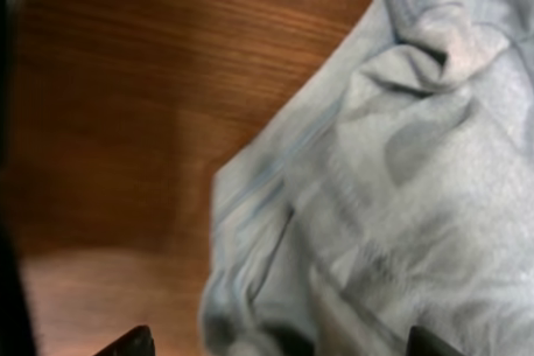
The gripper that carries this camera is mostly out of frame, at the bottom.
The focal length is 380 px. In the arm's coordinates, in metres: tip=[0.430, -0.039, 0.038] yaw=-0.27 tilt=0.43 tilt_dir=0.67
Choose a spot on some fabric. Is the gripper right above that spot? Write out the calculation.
Fabric: at (435, 199)
Spot straight below the gripper: (246, 286)
Error right in the image ≈ 0.074 m
Error up in the image ≈ 0.033 m
Image right, in the arm's axes = (cos(yaw), sin(yaw)) = (cos(-0.27), sin(-0.27)) = (0.964, -0.267)
Image up, in the arm's axes = (-sin(yaw), cos(yaw)) = (0.267, 0.964)
Move = error right × image right + error up × image up = 0.074 × (0.964, -0.267) + 0.033 × (0.267, 0.964) = (0.080, 0.012) m
Goal = tip + move = (0.430, -0.039) + (0.080, 0.012) = (0.510, -0.027) m
Length of the move = √(0.080² + 0.012²) = 0.081 m
Lined up (within 0.02 m)? 0.081 ≥ 0.02, so no
